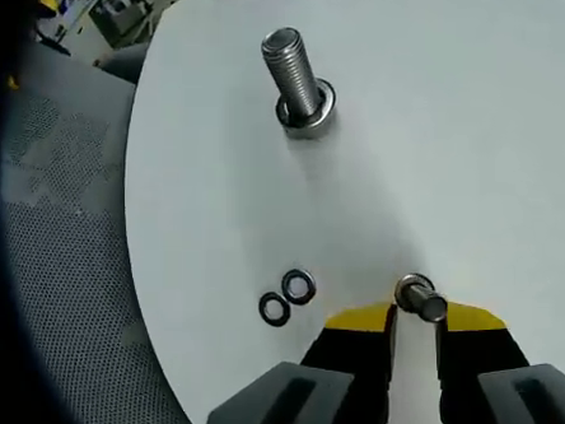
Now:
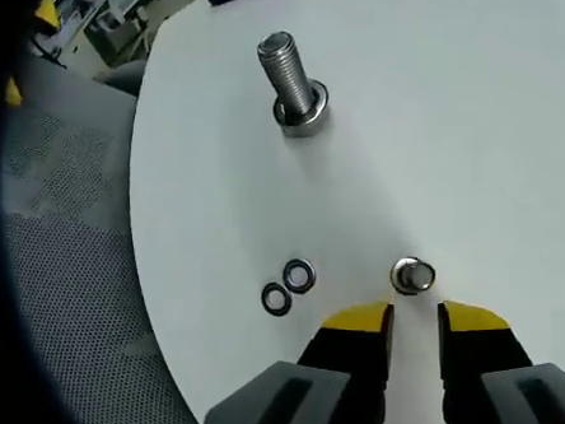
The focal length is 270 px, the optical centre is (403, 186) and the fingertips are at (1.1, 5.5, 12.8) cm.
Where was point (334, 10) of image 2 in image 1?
[343, 4]
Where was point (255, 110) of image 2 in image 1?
[257, 107]
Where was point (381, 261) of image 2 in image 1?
[384, 266]
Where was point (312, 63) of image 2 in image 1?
[318, 57]
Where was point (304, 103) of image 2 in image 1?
[310, 105]
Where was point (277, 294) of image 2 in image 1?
[275, 304]
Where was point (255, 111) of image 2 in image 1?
[257, 108]
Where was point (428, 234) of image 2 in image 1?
[432, 240]
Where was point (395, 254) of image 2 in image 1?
[399, 260]
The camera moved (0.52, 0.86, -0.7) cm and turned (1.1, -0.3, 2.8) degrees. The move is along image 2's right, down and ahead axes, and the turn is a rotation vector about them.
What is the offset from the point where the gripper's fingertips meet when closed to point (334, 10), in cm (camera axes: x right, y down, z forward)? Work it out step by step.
Same point in image 1: (343, 4)
Lens distortion: too large to triangulate
Depth by eye ≈ 21.2 cm
Right of the camera ≈ -6.7 cm
Down from the camera ≈ -16.8 cm
From the fingertips = (right, down, depth) − fingertips = (-6.7, -16.8, 21.2) − (1.1, 5.5, 12.8) = (-7.8, -22.3, 8.4) cm
Would the fingertips close on that exact spot? no
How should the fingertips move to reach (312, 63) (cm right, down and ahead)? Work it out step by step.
Same point in image 1: (318, 57)
Lens distortion: too large to triangulate
Depth by eye ≈ 18.6 cm
Right of the camera ≈ -7.1 cm
Down from the camera ≈ -9.6 cm
From the fingertips = (right, down, depth) − fingertips = (-7.1, -9.6, 18.6) − (1.1, 5.5, 12.8) = (-8.2, -15.1, 5.8) cm
Would the fingertips close on that exact spot? no
